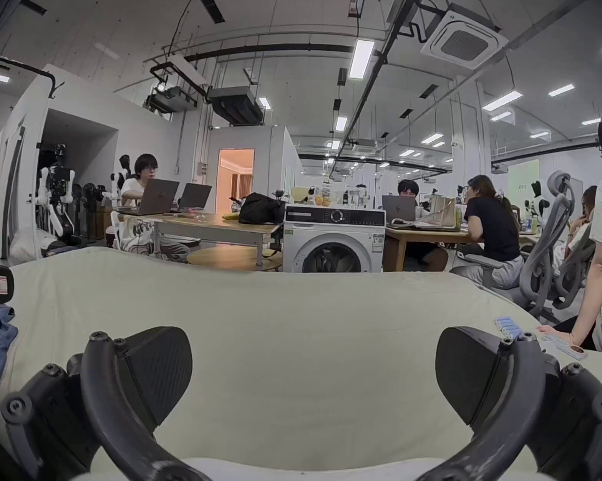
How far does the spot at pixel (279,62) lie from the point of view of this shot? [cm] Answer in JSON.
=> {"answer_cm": 488.5}
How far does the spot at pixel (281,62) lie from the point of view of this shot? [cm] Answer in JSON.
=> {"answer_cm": 490.6}
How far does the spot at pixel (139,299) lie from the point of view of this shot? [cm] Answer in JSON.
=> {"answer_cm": 50.3}
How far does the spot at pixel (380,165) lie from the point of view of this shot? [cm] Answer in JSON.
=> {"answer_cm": 733.8}
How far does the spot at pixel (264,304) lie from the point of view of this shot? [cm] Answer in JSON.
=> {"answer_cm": 60.1}
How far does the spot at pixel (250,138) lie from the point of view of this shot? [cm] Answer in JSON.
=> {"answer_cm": 570.6}
